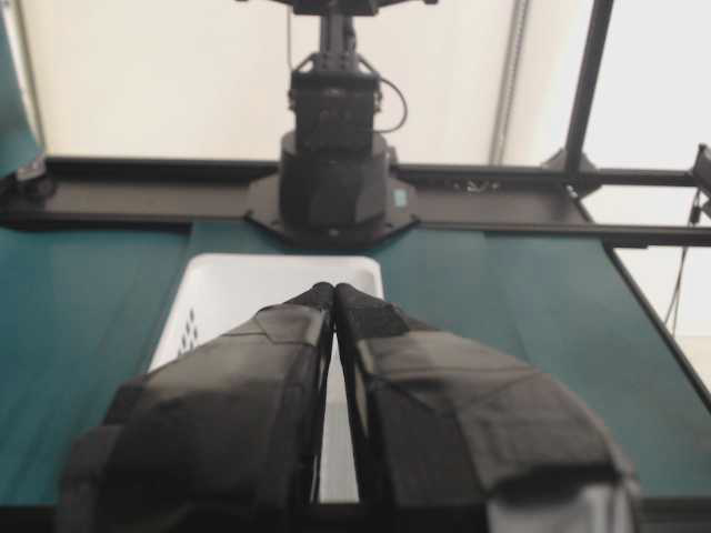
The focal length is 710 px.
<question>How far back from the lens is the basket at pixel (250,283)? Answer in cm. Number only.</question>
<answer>51.0</answer>
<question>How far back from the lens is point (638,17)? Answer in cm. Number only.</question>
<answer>127.8</answer>
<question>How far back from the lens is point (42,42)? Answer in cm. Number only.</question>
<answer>130.6</answer>
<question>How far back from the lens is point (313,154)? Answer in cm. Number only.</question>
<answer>72.8</answer>
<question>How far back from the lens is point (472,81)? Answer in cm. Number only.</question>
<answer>129.3</answer>
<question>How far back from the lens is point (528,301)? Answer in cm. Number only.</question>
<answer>69.3</answer>
